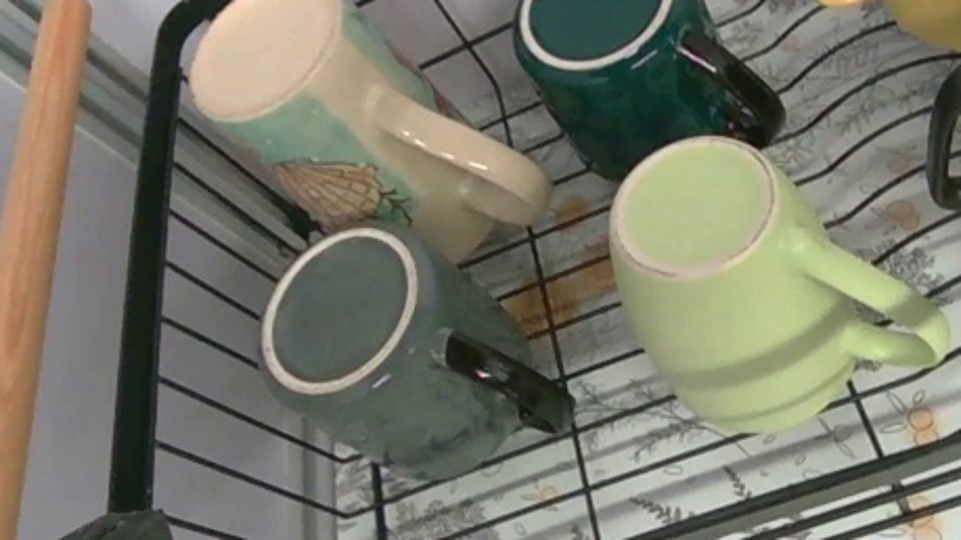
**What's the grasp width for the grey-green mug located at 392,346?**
8.0 centimetres

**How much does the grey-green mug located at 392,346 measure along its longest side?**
11.5 centimetres

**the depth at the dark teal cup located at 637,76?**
37.3 centimetres

